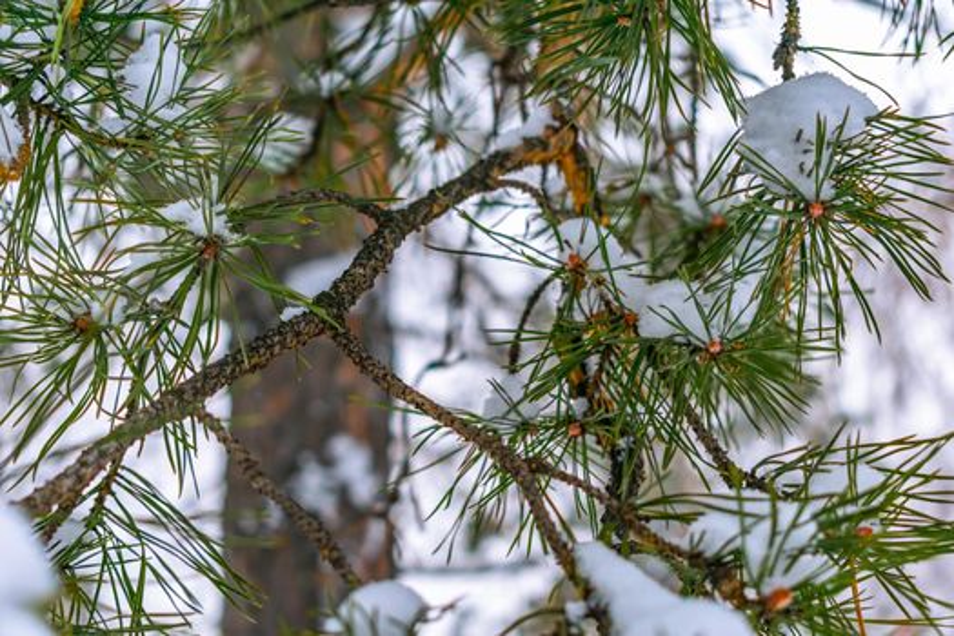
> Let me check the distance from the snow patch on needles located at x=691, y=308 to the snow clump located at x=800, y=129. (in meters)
~0.106 m.
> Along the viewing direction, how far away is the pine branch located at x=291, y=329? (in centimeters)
~78.4 cm.
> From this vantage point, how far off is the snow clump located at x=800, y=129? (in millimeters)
~797 mm.
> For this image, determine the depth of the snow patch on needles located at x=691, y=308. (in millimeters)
~850 mm.
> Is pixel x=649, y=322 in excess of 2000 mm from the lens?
No.
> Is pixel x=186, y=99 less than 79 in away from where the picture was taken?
Yes.
